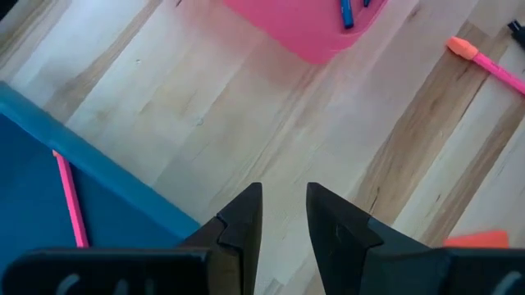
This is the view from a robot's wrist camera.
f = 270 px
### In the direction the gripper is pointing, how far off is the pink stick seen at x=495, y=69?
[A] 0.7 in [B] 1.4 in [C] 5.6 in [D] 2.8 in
C

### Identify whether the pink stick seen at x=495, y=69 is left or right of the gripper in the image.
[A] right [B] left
A

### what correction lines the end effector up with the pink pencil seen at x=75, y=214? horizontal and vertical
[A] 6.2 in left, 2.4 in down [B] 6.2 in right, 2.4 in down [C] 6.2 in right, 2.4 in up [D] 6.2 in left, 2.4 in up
A

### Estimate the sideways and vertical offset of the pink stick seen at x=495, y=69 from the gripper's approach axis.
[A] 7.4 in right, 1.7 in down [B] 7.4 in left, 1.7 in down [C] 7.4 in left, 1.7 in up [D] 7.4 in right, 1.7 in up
D

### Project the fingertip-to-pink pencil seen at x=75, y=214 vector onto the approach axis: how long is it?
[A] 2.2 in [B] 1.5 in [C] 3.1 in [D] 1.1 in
C

